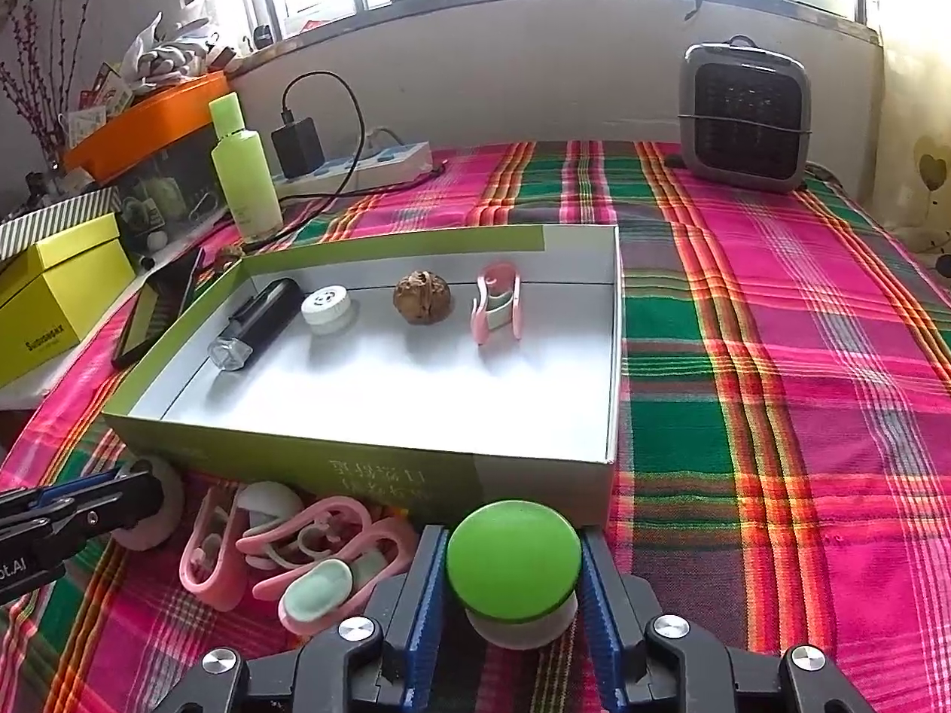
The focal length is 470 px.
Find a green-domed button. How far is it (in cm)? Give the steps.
Position in the image: (512, 556)
Edges: (446, 561), (580, 561)
Size in pixels = 580 − 446 = 134 px
Physical size ≈ 3.2 cm
Distance from the camera = focal length × physical size / size in pixels = 470 × 3.2 / 134 = 11.2 cm
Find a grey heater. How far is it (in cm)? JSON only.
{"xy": [742, 96], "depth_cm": 27.4}
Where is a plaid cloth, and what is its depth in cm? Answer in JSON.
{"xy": [834, 474], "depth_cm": 14.2}
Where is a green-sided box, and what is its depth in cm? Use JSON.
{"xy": [433, 423], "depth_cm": 18.4}
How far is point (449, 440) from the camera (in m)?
0.18
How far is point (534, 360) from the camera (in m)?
0.20
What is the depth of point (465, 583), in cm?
10.6
